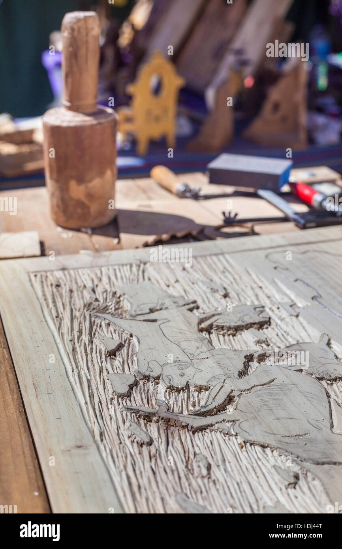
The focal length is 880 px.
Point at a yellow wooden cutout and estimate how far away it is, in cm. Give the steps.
Position in the image: (153, 104)
Edges: (141, 155), (161, 54)
Size in pixels = sqrt((161 - 141)^2 + (155 - 54)^2) = 103 px
True size: about 21.3 cm
Distance = focal length * true size / size in pixels = 880 * 21.3 / 103 = 182.0 cm
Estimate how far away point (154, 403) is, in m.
1.011
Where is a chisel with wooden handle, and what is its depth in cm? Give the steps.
Position in the image: (178, 186)
Edges: (150, 172), (229, 196)
Size in pixels = sqrt((229 - 150)^2 + (196 - 172)^2) = 83 px
True size: about 14.5 cm
Distance = focal length * true size / size in pixels = 880 * 14.5 / 83 = 153.7 cm
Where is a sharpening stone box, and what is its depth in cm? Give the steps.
Position in the image: (249, 172)
Edges: (207, 167), (288, 174)
Size in pixels = sqrt((288 - 207)^2 + (174 - 167)^2) = 81 px
True size: about 13.7 cm
Distance = focal length * true size / size in pixels = 880 * 13.7 / 81 = 148.8 cm
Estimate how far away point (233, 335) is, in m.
1.110
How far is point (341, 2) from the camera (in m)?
2.156
